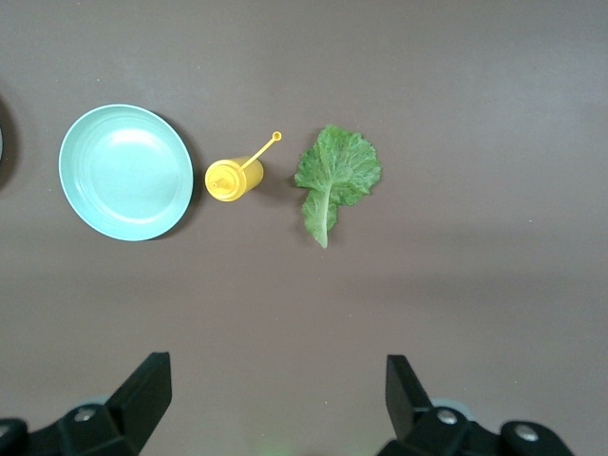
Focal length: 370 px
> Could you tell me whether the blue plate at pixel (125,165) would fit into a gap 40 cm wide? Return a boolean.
true
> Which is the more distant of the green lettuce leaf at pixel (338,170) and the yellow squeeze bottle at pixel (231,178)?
green lettuce leaf
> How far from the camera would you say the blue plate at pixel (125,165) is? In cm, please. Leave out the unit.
55
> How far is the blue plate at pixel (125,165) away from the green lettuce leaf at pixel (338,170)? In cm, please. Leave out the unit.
32
